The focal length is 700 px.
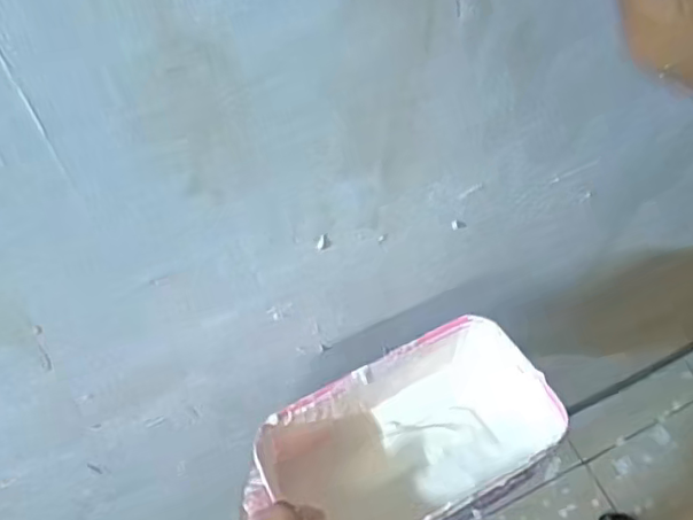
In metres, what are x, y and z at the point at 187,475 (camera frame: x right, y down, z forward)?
(-0.143, 0.194, 0.636)

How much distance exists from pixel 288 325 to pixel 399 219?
0.371 feet

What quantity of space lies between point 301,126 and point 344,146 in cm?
3.5

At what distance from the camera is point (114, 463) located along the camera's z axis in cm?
53.3

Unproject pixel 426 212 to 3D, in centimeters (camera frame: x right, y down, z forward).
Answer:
(5.3, -3.1, 45.9)

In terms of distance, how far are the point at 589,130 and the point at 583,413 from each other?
964 millimetres

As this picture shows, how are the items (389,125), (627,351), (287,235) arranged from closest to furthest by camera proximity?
(389,125)
(287,235)
(627,351)

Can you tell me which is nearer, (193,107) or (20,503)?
(193,107)

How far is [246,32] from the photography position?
27.5 centimetres

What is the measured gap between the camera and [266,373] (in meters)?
0.540

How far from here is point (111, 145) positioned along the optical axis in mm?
290

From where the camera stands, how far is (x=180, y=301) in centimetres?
41.0

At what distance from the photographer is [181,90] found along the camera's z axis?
283 mm

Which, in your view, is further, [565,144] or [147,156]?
[565,144]

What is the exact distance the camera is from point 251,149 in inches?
12.90

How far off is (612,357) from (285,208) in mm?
1109

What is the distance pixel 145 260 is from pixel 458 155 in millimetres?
189

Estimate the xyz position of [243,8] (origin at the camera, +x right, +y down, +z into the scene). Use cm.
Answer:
(-3.9, -9.5, 26.5)

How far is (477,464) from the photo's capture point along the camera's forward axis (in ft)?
1.563

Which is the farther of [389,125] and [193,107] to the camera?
[389,125]

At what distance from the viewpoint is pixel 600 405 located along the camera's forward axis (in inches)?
51.43

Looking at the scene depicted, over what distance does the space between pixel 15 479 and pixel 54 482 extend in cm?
3.3

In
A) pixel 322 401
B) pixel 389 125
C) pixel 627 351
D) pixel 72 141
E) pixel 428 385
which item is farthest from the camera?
pixel 627 351
